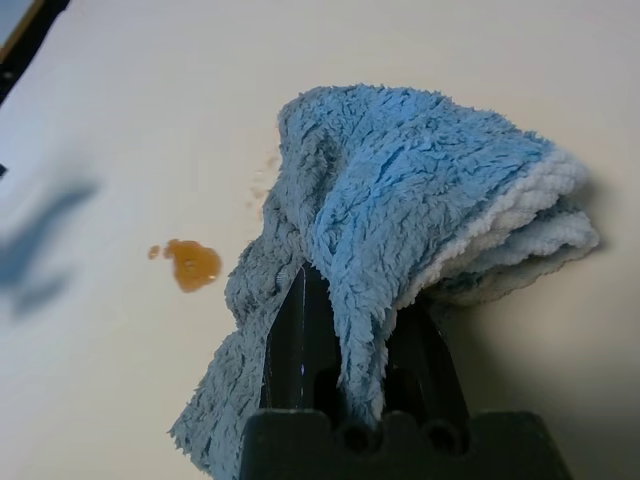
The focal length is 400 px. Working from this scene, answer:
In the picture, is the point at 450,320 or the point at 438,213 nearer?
the point at 438,213

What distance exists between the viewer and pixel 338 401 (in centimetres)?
7.2

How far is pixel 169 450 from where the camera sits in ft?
0.525

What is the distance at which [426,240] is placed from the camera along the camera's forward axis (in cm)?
8.5

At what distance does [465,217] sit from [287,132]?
65mm

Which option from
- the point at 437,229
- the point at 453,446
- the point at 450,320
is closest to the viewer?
the point at 453,446

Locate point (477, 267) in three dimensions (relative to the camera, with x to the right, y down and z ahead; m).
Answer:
(0.042, 0.007, 0.102)

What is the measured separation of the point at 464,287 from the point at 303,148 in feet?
0.202

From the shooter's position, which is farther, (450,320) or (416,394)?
(450,320)

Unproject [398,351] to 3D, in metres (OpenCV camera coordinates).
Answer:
(0.017, 0.022, 0.078)

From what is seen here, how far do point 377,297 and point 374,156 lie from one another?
39mm

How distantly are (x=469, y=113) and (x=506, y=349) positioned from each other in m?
0.066

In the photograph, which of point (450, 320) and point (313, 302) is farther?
point (450, 320)

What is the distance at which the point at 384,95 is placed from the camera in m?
0.116

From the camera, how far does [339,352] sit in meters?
0.076

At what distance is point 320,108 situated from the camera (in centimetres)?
12.3

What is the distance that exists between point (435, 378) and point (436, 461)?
0.75 inches

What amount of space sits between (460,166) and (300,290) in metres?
0.048

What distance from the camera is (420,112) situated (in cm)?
10.6

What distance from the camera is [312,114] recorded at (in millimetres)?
122

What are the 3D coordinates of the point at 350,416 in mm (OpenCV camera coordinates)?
(6, 32, 70)

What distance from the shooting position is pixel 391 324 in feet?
0.258

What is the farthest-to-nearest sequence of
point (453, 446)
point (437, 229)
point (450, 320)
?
point (450, 320) → point (437, 229) → point (453, 446)
